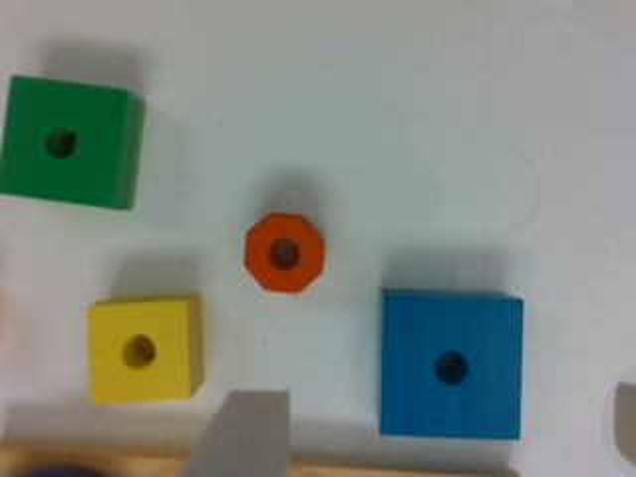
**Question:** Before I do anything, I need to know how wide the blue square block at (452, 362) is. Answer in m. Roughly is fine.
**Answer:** 0.07

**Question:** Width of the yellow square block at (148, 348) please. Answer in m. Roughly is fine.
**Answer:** 0.05

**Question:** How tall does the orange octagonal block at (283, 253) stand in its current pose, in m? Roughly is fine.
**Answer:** 0.03

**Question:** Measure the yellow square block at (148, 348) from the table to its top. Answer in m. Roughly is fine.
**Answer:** 0.03

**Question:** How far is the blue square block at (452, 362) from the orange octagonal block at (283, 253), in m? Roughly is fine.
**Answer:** 0.11

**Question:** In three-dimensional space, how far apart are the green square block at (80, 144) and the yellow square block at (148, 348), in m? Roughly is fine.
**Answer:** 0.11

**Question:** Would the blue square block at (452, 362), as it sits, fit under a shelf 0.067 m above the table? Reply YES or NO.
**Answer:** YES.

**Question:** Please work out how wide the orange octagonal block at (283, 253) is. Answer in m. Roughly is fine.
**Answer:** 0.04

